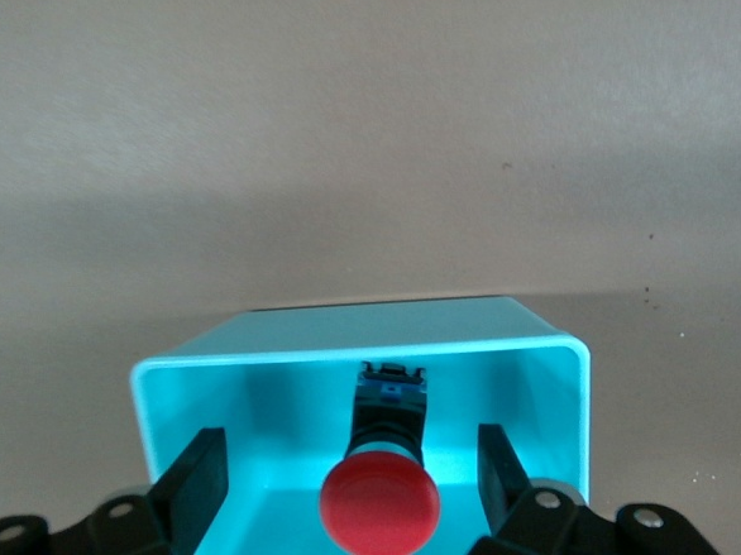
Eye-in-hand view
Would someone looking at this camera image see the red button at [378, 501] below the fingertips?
yes
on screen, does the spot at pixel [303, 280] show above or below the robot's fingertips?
above
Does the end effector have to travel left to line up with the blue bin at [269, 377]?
yes
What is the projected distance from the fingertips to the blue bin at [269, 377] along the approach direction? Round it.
7 cm
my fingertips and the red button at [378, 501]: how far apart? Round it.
2 cm
